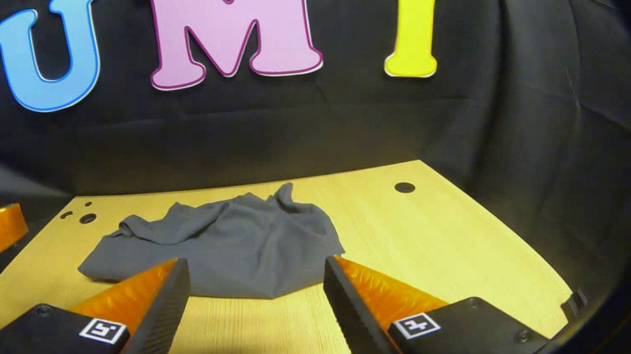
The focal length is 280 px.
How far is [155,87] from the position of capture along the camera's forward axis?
0.446 m

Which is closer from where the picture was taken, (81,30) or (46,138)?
(81,30)

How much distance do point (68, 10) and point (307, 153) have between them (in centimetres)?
68.4

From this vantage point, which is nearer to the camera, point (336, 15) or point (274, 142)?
point (336, 15)

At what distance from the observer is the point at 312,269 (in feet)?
1.356

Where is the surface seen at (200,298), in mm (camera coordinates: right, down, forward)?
(-162, 222, 355)

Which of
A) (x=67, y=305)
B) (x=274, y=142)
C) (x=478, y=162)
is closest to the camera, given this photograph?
(x=67, y=305)

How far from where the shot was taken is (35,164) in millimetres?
457

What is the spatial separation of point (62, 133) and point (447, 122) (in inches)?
41.41

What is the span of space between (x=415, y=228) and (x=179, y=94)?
1.883ft

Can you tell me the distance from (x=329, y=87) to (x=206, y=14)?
12.19 inches

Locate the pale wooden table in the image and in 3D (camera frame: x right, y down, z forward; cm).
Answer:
(465, 259), at (28.4, 17.4, 42.3)

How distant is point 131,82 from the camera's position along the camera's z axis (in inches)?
16.56

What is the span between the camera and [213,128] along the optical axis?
0.555 meters

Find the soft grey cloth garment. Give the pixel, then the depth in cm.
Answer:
[225,247], 46.5 cm

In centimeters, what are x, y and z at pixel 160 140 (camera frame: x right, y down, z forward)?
(-35.1, -9.0, 53.8)

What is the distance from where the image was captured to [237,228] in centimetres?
51.7

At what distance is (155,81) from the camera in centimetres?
43.4

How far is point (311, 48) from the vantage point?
1.607 feet
